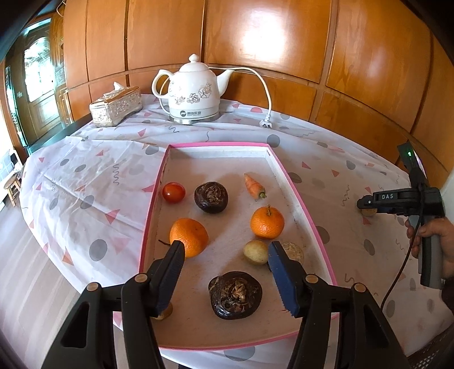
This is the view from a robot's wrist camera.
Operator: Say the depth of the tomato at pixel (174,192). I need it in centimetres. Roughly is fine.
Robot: I'd say 22 cm.
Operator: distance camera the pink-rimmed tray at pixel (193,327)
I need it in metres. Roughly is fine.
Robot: The camera is 0.13 m from the pink-rimmed tray at pixel (193,327).
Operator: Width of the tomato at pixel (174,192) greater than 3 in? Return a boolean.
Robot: false
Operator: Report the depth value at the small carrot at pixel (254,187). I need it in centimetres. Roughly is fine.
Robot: It's roughly 24 cm from the lens.
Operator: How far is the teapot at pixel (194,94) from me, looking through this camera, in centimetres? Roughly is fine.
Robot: The camera is 38 cm from the teapot at pixel (194,94).
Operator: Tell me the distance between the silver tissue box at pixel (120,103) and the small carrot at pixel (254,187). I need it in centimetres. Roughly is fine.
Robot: Roughly 52 cm.
